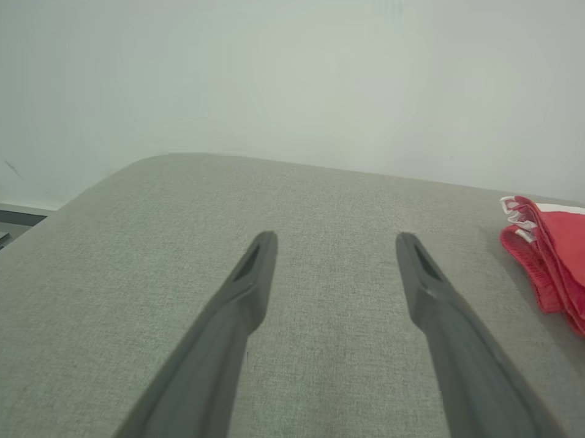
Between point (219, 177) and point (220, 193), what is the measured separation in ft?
0.151

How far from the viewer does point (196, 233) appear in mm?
301

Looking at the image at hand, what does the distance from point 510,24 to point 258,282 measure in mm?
659

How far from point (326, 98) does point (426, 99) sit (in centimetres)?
19.5

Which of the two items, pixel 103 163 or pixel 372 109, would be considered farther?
pixel 103 163

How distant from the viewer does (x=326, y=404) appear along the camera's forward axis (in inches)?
6.94

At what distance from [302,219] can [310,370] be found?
0.160 metres

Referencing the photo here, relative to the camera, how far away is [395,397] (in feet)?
0.582

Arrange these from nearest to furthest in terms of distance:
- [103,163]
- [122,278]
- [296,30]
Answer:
[122,278], [296,30], [103,163]

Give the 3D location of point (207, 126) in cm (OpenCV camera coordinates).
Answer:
(-17.8, -19.6, 64.3)

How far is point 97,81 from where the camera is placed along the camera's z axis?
626 mm

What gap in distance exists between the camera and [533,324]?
216 millimetres

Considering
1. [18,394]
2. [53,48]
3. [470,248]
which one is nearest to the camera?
[18,394]

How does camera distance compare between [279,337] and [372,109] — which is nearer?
[279,337]

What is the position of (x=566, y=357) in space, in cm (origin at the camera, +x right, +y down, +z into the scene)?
(20.1, 10.3, 19.4)

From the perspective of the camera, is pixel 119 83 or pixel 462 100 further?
pixel 119 83

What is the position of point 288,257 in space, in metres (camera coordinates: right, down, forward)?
(-0.003, 0.034, 0.270)

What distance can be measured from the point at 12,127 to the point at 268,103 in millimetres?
602

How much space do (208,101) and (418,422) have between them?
62.4 cm

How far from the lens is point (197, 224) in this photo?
0.313m

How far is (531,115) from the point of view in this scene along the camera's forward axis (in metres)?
0.536

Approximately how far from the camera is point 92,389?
7.23 inches

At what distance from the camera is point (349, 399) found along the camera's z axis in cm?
17.8
